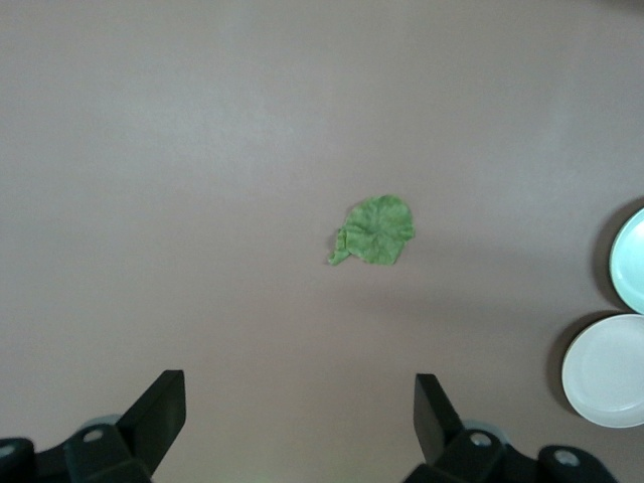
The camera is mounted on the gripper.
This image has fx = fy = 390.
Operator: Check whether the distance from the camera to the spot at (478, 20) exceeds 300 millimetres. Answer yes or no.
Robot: yes
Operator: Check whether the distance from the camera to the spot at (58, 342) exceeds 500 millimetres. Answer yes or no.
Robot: yes
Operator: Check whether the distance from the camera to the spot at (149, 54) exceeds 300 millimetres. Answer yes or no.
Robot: yes
